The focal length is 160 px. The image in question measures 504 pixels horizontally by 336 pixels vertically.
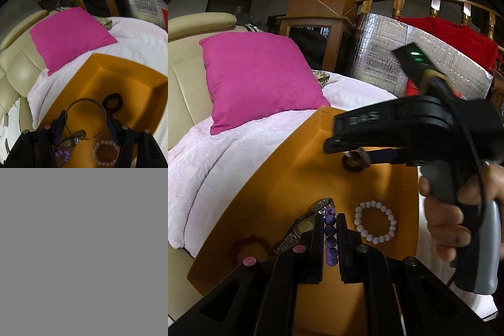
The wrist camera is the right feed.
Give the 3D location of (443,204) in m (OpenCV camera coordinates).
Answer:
(0.082, 0.026, 0.099)

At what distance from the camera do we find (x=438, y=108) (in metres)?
0.075

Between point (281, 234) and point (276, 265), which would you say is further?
point (281, 234)

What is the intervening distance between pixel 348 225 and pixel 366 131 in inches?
5.51

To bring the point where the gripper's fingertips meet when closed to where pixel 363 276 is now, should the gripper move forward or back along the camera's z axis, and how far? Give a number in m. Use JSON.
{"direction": "back", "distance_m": 0.063}

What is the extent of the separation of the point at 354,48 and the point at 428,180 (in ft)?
3.701

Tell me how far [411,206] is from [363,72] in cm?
106.9

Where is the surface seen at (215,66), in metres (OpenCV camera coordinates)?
(-0.318, -0.284, 0.268)

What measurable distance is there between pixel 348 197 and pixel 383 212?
0.059 m

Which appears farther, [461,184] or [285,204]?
[285,204]

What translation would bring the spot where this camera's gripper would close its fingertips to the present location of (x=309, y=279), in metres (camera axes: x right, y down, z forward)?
(-0.005, 0.012, -0.065)

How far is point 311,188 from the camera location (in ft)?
0.781

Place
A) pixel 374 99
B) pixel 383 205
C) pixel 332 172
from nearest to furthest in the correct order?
pixel 383 205
pixel 332 172
pixel 374 99

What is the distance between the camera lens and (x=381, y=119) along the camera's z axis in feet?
0.320

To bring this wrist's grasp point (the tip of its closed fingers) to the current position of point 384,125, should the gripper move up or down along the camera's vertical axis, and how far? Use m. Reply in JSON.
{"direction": "up", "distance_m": 0.069}

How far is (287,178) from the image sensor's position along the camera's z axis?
244mm

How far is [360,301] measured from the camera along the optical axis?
133mm

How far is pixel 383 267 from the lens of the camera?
0.061 m

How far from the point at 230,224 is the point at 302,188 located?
120mm

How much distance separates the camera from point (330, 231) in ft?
0.394

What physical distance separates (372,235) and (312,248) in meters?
0.137

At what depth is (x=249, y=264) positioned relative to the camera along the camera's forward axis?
0.192 ft

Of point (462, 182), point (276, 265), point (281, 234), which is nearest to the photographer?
point (276, 265)

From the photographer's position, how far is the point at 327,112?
326 millimetres

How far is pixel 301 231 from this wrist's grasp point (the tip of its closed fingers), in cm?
7.0

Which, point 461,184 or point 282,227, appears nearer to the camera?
point 461,184

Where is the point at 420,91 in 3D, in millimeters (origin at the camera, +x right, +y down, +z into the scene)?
(66, -60, 99)
